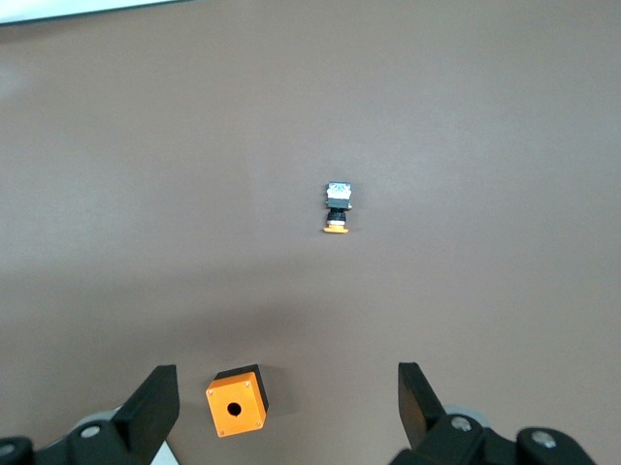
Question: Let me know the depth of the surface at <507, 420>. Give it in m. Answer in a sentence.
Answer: From where the picture was taken, the surface at <507, 420> is about 0.612 metres away.

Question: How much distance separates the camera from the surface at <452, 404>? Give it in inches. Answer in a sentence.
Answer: In camera coordinates, the surface at <452, 404> has a depth of 24.1 inches.

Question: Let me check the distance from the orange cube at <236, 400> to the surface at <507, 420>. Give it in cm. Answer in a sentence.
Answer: The surface at <507, 420> lies at a distance from the orange cube at <236, 400> of about 44.3 centimetres.

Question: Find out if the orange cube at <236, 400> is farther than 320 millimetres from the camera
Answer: Yes.

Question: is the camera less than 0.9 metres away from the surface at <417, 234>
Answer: Yes.

